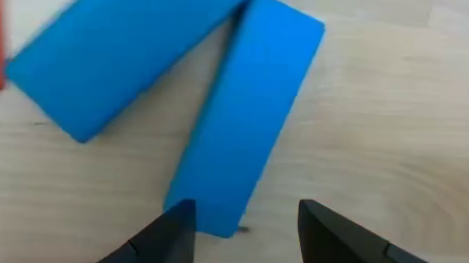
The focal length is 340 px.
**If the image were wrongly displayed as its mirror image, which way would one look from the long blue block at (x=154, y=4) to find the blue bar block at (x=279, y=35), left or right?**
Left.

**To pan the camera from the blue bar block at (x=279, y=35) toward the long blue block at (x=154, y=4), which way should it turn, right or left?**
Left.

